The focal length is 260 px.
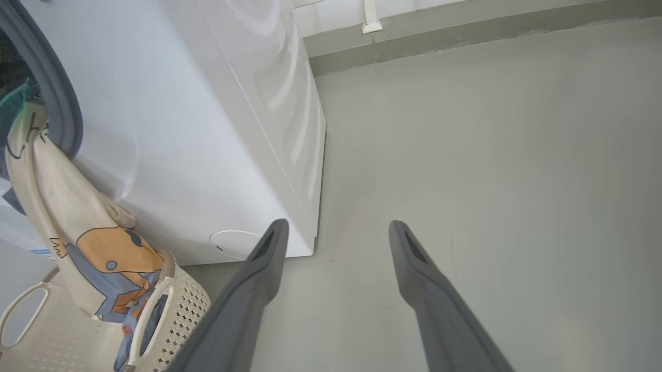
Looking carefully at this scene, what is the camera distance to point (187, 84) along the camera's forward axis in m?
0.20

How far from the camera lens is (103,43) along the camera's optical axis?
7.13 inches

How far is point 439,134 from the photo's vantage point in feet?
1.88

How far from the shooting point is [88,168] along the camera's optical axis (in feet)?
1.00

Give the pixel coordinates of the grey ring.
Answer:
[59,97]

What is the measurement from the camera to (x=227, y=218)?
1.144 feet

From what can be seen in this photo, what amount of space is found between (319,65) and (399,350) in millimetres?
816

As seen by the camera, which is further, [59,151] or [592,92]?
[592,92]

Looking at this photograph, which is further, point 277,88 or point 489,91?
point 489,91

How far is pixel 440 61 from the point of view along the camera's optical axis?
776 mm

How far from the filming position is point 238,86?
0.25m

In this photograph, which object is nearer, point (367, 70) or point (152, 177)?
point (152, 177)

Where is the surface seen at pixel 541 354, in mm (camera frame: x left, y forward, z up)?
(-252, 292, -203)

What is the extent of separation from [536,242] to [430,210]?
0.16 meters

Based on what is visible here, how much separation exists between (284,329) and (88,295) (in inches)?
10.44

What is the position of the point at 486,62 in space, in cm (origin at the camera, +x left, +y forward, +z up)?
(-44.2, 71.3, 35.4)

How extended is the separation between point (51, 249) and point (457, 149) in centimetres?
67.2

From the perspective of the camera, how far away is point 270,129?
31.2cm
